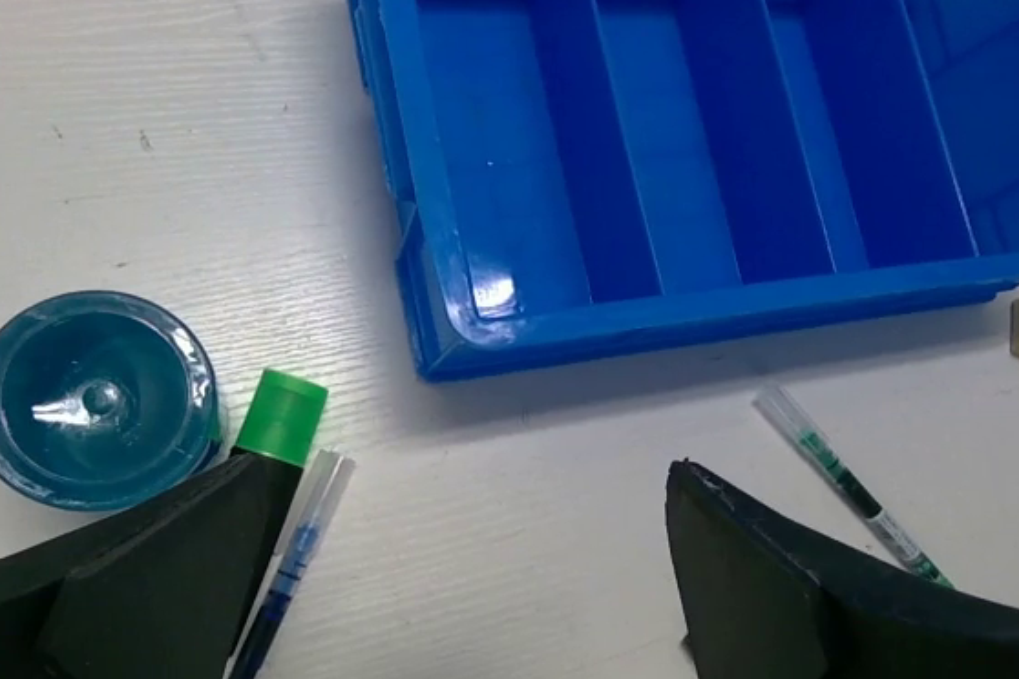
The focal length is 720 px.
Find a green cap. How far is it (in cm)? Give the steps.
Position in the image: (289, 404)
Opposite edges: (269, 455), (296, 379)
Apparent span = sqrt((296 - 269)^2 + (455 - 379)^2) = 81 px
Physical span ≈ 3.0 cm
Depth = focal length * physical span / apparent span = 720 * 3.0 / 81 = 26.7 cm
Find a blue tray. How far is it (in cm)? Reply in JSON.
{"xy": [661, 148], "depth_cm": 34.9}
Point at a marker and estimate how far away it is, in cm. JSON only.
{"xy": [780, 409], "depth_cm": 34.7}
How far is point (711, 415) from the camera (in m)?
0.34
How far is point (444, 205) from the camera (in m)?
0.23
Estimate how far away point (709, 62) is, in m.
0.35
